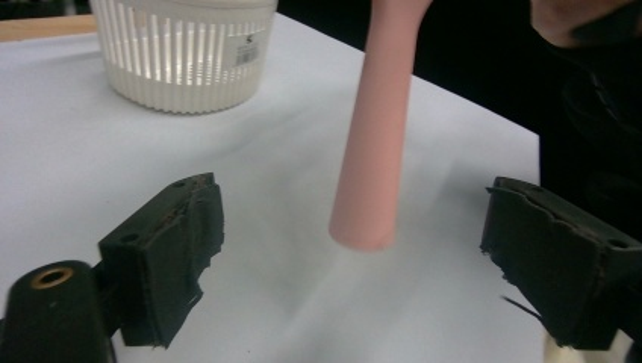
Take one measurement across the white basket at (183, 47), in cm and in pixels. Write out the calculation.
True size ≈ 13.1 cm
Edge pixels: (103, 56), (264, 56)
Size in the image = 264 - 103 = 161 px
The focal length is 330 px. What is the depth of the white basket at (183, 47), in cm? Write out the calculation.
Depth = focal length * true size / size in the image = 330 * 13.1 / 161 = 26.9 cm
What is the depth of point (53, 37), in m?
0.330
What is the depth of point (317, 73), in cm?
44.4
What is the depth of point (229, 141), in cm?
27.9
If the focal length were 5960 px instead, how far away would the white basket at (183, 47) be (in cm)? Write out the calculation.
Depth = focal length * true size / size in the image = 5960 * 13.1 / 161 = 484.9 cm
